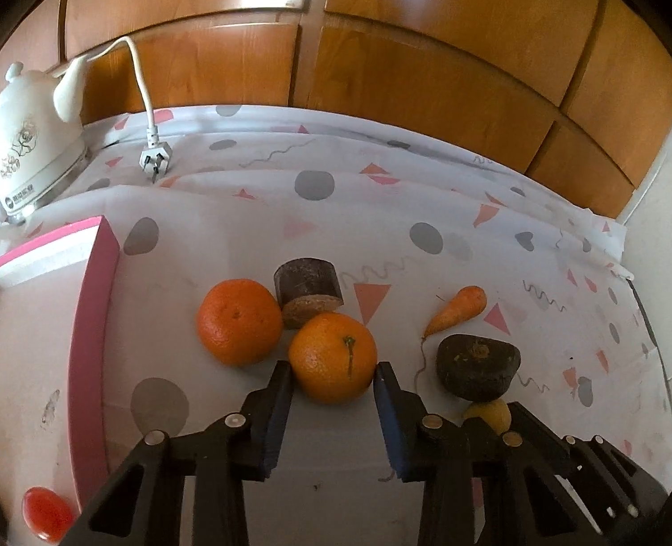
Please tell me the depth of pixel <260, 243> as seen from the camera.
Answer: about 169 millimetres
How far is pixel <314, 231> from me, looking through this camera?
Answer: about 190 millimetres
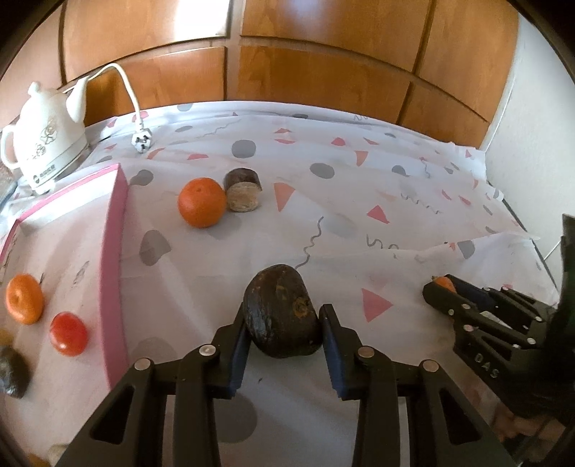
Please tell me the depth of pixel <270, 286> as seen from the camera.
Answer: about 100 millimetres
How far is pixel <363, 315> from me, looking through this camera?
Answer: about 141 millimetres
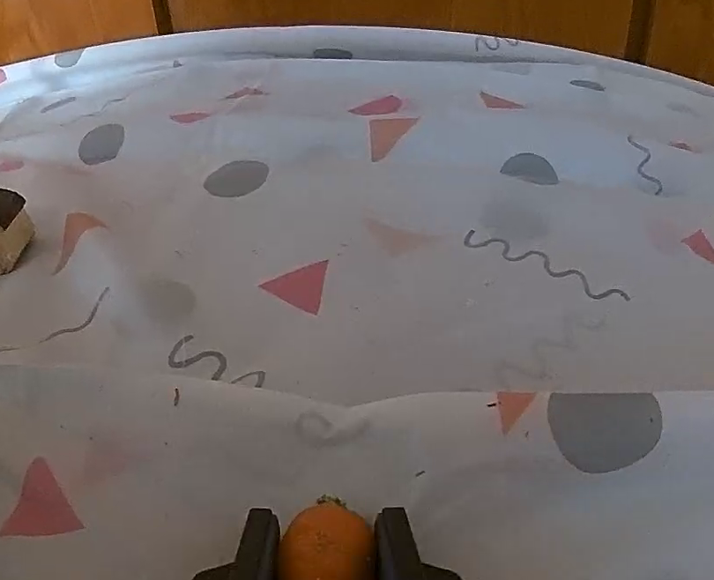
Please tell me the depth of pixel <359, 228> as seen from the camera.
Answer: about 217 millimetres
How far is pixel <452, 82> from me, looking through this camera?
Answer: about 342 millimetres
